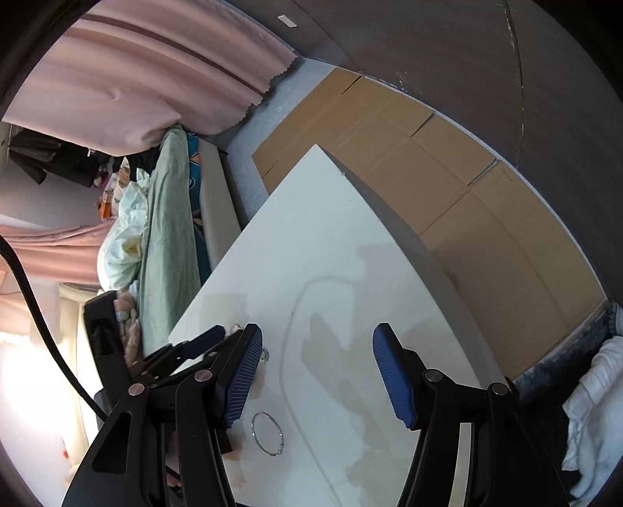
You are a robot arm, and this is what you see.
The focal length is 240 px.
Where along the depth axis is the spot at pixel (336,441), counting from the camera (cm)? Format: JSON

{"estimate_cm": 14.9}

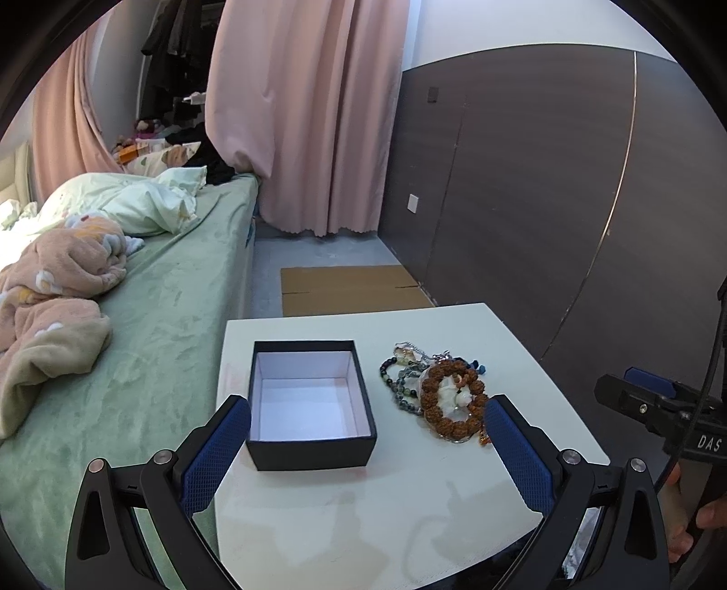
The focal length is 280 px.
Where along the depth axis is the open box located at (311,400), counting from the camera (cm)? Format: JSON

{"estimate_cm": 28.3}

